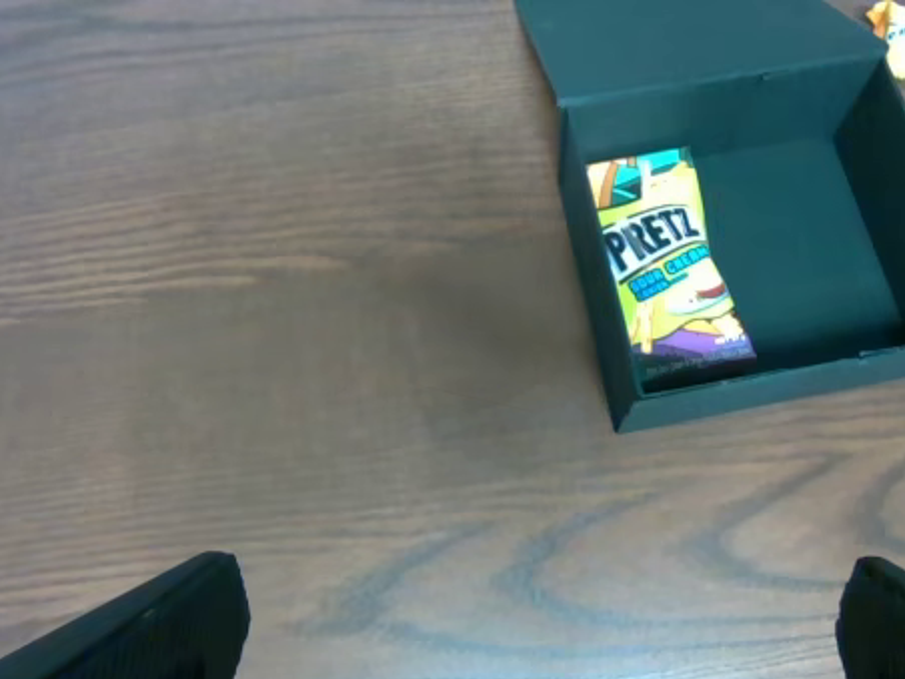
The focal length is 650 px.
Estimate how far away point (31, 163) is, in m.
0.458
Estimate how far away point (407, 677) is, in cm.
35.6
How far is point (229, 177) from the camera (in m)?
0.452
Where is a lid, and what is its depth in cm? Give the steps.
Position in the image: (619, 47)
Opposite edges: (537, 53), (883, 53)
Size in pixels = 883 − 537 = 346 px
Physical size ≈ 20.8 cm
Depth = focal length × physical size / size in pixels = 650 × 20.8 / 346 = 39.1 cm
